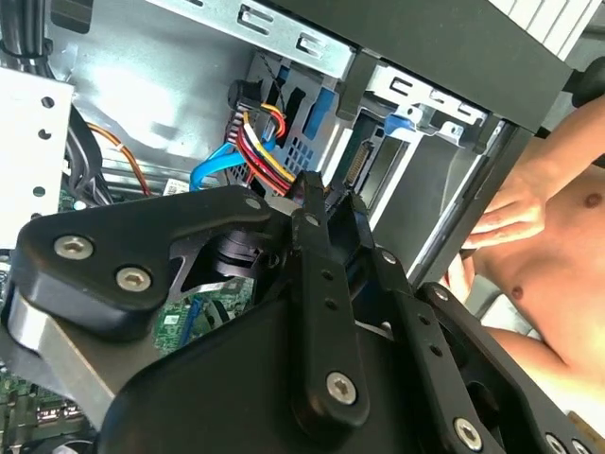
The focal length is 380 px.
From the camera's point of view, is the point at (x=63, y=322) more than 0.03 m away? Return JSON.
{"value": true}
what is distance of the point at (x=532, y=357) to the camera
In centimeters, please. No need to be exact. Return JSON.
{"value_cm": 67}
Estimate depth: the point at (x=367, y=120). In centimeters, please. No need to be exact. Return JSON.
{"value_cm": 19}
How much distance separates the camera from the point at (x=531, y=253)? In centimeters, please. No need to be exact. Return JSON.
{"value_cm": 69}
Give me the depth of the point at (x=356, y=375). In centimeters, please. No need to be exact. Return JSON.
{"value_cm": 7}
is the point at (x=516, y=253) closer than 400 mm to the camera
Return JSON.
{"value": false}
